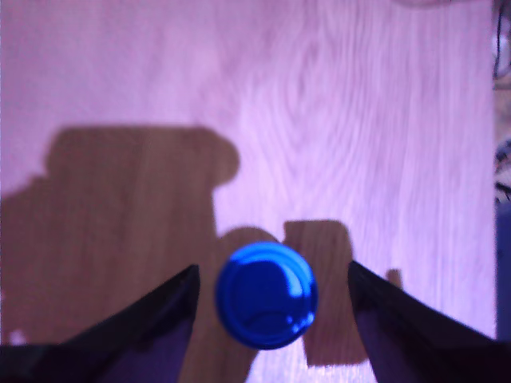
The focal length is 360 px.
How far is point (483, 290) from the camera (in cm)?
16.9
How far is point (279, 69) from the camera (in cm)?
18.7
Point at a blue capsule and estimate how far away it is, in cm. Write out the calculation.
Location: (265, 296)
Edge pixels: (266, 242), (266, 349)
Size in the image = 349 - 242 = 107 px
True size ~ 3.7 cm
Depth = focal length * true size / size in the image = 360 * 3.7 / 107 = 12.4 cm
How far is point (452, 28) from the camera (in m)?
0.194
